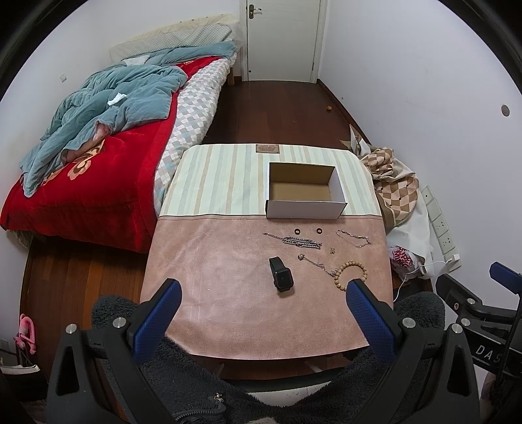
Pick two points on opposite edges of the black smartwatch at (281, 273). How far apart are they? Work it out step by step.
Real span ~ 7.0 cm
Endpoints: (278, 256), (285, 291)
Apparent span = sqrt((285 - 278)**2 + (291 - 256)**2) = 36 px
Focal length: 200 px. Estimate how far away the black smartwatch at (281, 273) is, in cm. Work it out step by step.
Distance from the camera = focal length * real span / apparent span = 200 * 7.0 / 36 = 38.9 cm
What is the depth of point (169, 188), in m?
0.52
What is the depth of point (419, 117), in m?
0.71
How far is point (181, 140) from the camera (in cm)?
61.6
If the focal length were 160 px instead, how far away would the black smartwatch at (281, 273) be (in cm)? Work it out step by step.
Distance from the camera = focal length * real span / apparent span = 160 * 7.0 / 36 = 31.1 cm
